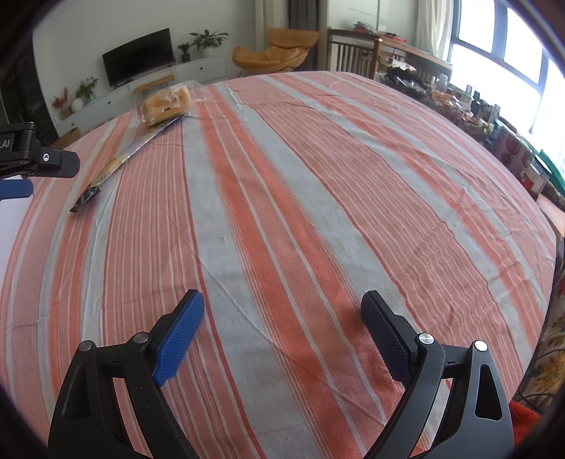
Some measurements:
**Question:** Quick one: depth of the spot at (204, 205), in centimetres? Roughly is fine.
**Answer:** 16 centimetres

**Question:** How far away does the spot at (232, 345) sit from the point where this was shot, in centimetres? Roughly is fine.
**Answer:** 10 centimetres

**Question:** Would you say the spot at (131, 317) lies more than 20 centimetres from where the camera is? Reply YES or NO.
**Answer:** NO

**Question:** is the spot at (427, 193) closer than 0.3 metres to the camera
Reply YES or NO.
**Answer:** YES

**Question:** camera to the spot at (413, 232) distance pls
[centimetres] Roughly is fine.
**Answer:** 14 centimetres

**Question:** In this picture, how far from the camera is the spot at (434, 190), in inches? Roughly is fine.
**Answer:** 7 inches

